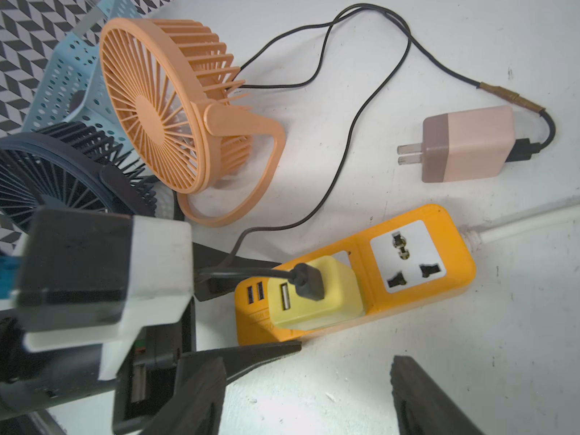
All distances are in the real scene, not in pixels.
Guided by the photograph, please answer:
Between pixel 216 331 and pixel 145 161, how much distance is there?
0.545ft

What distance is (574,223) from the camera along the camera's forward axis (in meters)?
0.142

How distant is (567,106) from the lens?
0.536 feet

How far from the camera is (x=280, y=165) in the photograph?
24.5cm

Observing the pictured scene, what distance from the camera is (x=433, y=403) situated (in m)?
0.065

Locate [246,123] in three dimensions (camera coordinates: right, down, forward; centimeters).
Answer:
(-3.6, -7.2, 20.3)

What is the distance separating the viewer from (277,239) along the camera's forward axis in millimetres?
217

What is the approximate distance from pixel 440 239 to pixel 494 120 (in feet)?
0.239

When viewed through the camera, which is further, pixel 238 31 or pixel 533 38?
pixel 238 31

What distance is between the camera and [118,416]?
12.6 cm

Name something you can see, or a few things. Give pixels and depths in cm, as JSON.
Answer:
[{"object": "plugged-in yellow adapter", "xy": [322, 305], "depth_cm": 11.6}]

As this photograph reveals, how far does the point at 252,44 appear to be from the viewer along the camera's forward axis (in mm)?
335

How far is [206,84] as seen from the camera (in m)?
0.188

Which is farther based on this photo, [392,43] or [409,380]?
[392,43]

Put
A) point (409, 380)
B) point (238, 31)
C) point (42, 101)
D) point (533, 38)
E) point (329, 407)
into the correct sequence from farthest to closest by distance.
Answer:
point (42, 101) → point (238, 31) → point (533, 38) → point (329, 407) → point (409, 380)

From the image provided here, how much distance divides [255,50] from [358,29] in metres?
0.136

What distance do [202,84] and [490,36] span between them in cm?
23.1

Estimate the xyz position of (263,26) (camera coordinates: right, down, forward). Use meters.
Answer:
(-0.036, -0.243, 0.339)
